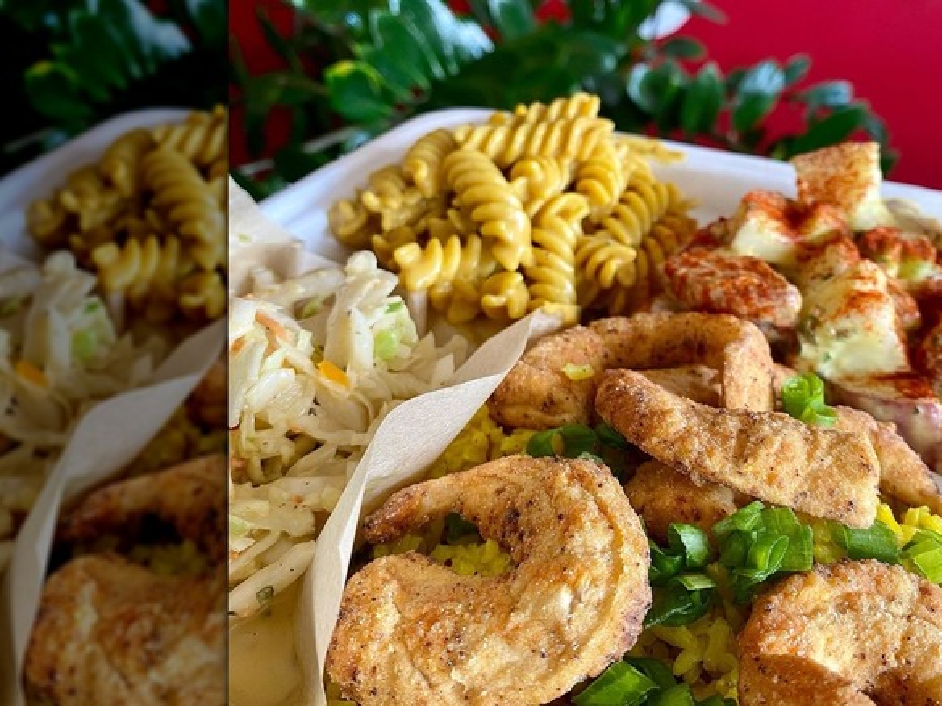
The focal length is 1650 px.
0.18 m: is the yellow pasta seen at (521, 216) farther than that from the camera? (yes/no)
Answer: yes
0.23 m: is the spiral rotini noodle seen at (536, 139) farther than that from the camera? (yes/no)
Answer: yes
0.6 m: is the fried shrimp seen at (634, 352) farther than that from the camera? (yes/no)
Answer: no
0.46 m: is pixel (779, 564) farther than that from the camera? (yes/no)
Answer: no
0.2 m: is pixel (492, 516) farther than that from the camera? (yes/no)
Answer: yes
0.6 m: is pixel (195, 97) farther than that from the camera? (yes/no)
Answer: no
